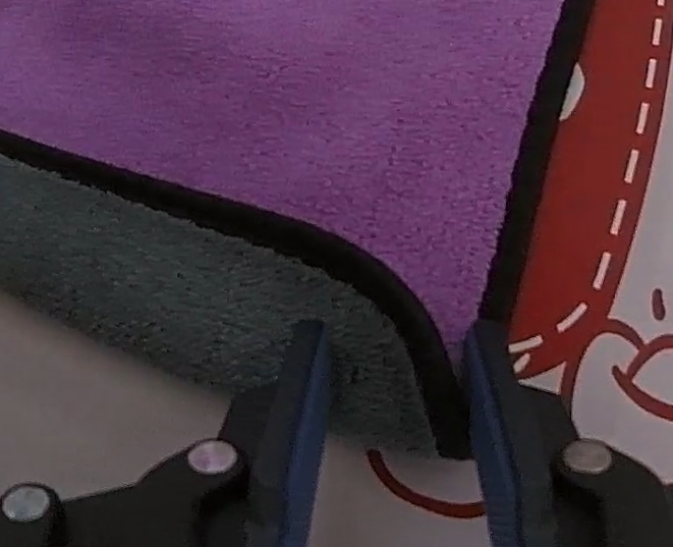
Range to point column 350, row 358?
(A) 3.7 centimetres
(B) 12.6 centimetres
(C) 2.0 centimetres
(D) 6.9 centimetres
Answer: B
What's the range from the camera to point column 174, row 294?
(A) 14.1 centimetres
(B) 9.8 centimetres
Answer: A
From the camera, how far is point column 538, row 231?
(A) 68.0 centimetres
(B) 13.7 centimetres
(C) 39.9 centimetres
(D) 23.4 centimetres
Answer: B
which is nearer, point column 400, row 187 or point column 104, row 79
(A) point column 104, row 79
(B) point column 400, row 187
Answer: B
